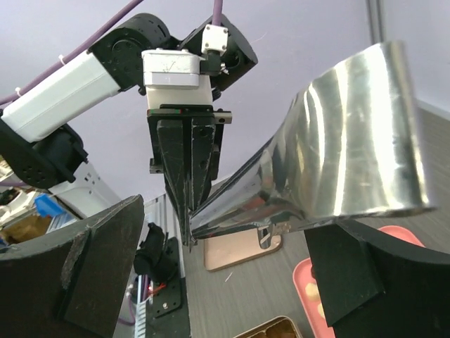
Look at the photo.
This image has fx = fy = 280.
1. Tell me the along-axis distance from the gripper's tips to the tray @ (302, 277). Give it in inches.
Moving straight along its axis, the tool tip reaches the level of the tray @ (302, 277) after 3.5 in.
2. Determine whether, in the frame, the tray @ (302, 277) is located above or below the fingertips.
The tray @ (302, 277) appears below the fingertips in the frame.
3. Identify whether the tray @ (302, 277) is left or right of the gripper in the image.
To bring the tool in line with the tray @ (302, 277), nudge it right.
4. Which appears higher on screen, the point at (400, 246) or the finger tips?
The finger tips are higher in the image.
